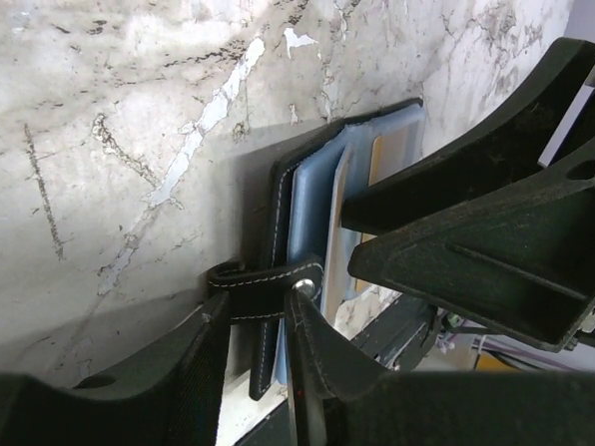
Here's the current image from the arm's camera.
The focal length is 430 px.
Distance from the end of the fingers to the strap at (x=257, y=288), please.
I'd put it at 0.3 centimeters.
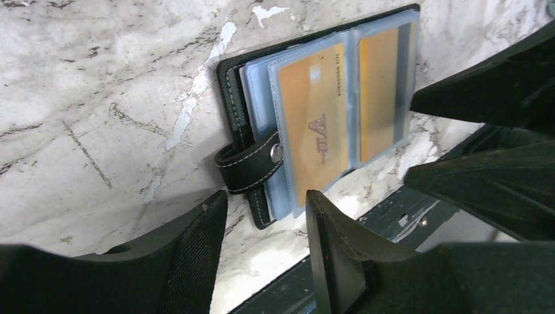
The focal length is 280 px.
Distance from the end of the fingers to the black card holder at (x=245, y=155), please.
I'd put it at 2.7 centimeters.
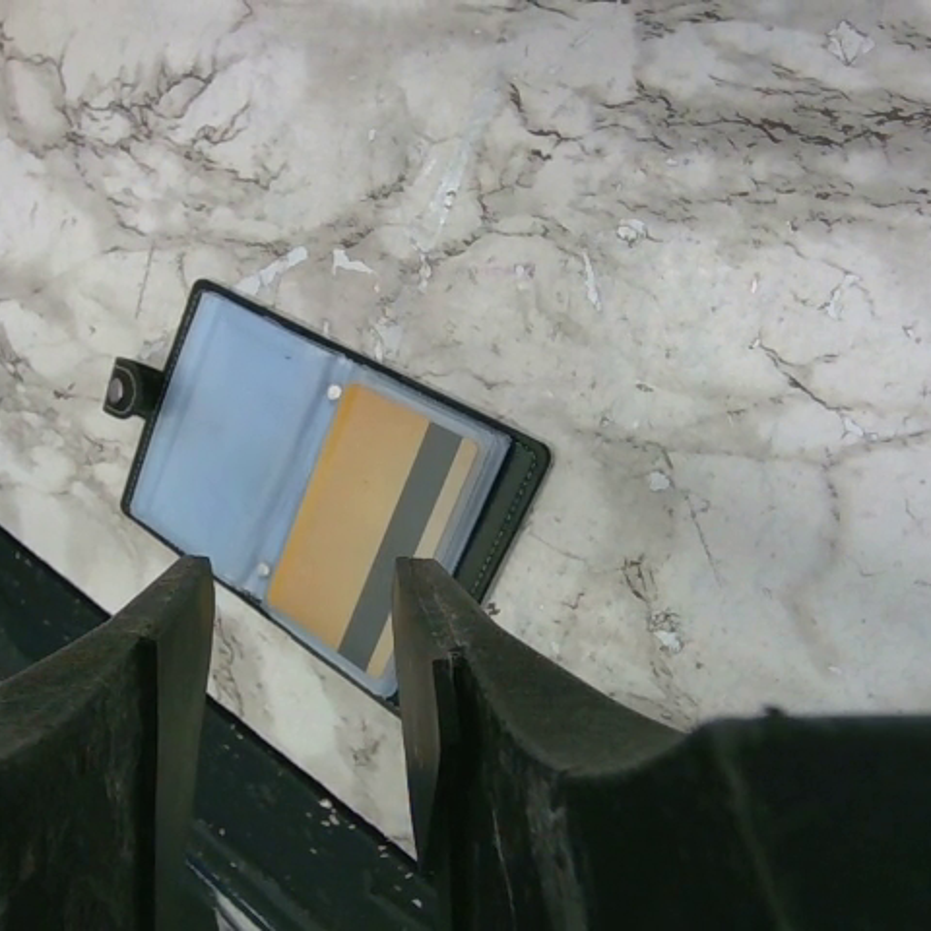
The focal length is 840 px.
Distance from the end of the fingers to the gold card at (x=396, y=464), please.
I'd put it at 12.9 centimeters.
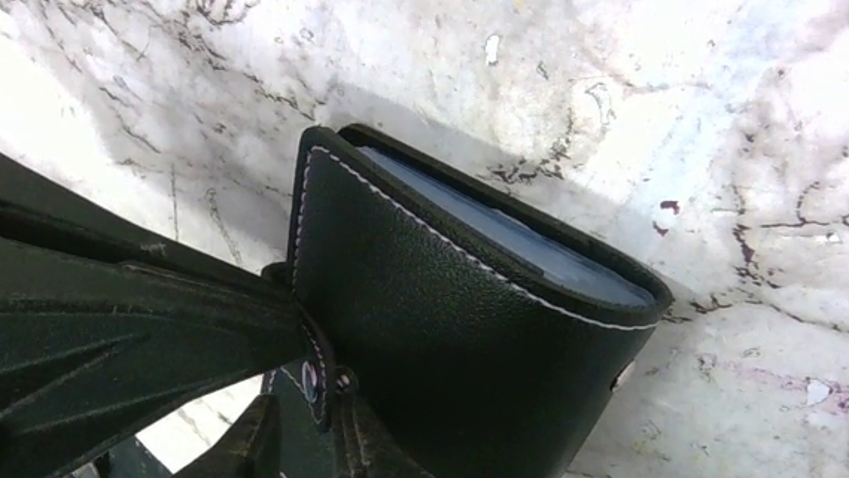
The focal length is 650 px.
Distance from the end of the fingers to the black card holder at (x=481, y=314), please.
I'd put it at 5.4 centimeters.
